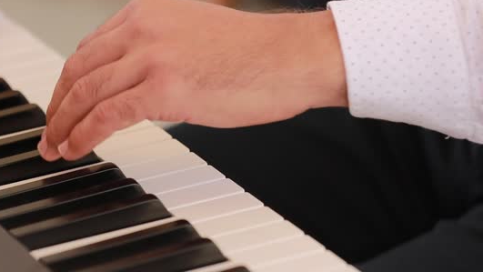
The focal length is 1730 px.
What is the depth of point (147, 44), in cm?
106.4
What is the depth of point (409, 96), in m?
1.073
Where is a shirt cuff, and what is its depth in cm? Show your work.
Location: (408, 60)
Opposite edges: (363, 0), (468, 138)
Size in the image = sqrt((468 - 363)^2 + (138 - 0)^2) = 173 px
Actual size: about 10.8 cm
Distance from the camera = focal length * actual size / size in the image = 1730 * 10.8 / 173 = 108.0 cm
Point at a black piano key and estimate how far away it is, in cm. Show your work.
Location: (91, 220)
Opposite edges: (13, 235), (164, 206)
Size in the image = sqrt((164 - 13)^2 + (235 - 206)^2) = 154 px
Actual size: about 9.0 cm
Distance from the camera = focal length * actual size / size in the image = 1730 * 9.0 / 154 = 101.1 cm
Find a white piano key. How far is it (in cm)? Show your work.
Location: (96, 237)
Opposite edges: (33, 256), (176, 217)
Size in the image = sqrt((176 - 33)^2 + (256 - 217)^2) = 148 px
Actual size: about 8.5 cm
Distance from the camera = focal length * actual size / size in the image = 1730 * 8.5 / 148 = 99.4 cm
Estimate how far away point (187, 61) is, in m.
1.056
